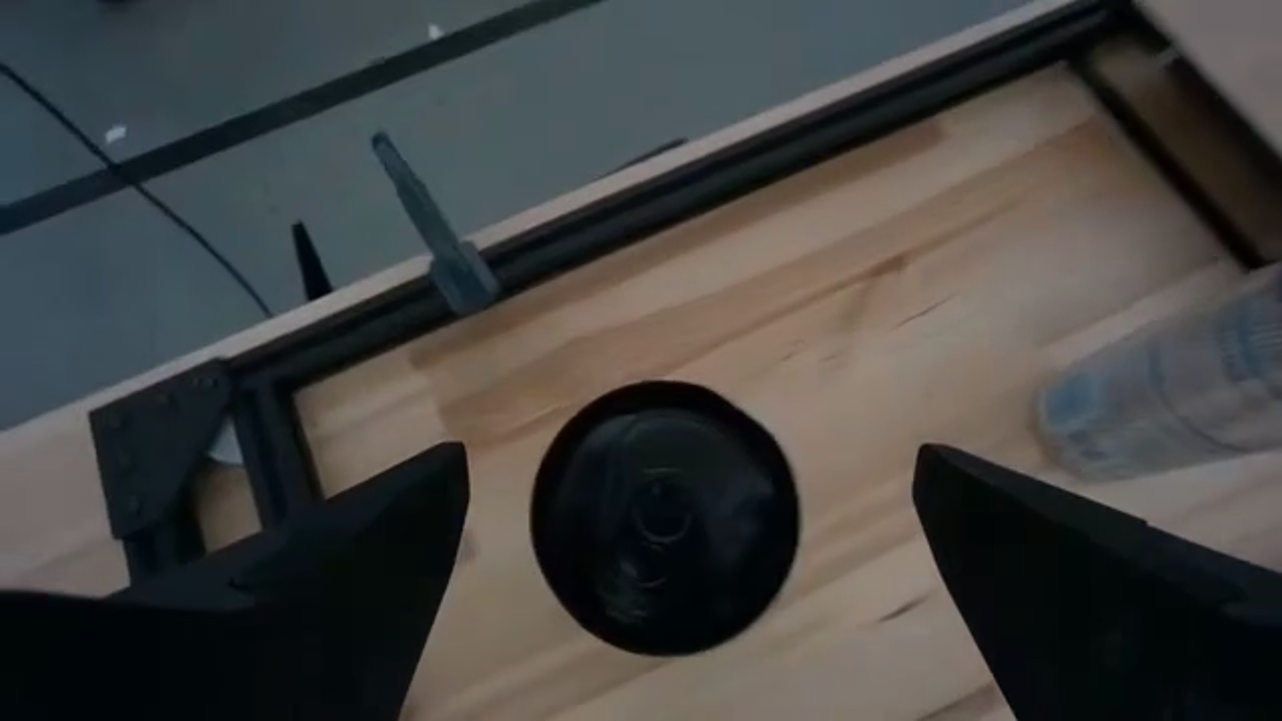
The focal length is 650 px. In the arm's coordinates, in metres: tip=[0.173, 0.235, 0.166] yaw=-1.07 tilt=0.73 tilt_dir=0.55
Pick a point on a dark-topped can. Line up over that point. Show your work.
Dark-topped can: at (662, 515)
Going straight down, the gripper lands at: (702, 496)
Offset right in the image ≈ -0.008 m
Offset up in the image ≈ -0.004 m
Image right, in the arm's axes = (cos(yaw), sin(yaw)) = (cos(-1.07), sin(-1.07)) = (0.480, -0.877)
Image up, in the arm's axes = (-sin(yaw), cos(yaw)) = (0.877, 0.480)
Move = offset right · image right + offset up · image up = -0.008 · (0.480, -0.877) + (-0.004) · (0.877, 0.480) = (-0.007, 0.005) m
Goal = tip + move = (0.173, 0.235) + (-0.007, 0.005) = (0.166, 0.240) m
Length of the move = √((-0.007)² + 0.005²) = 0.009 m
Lined up to begin with (within 0.02 m)? 0.009 < 0.02, so yes
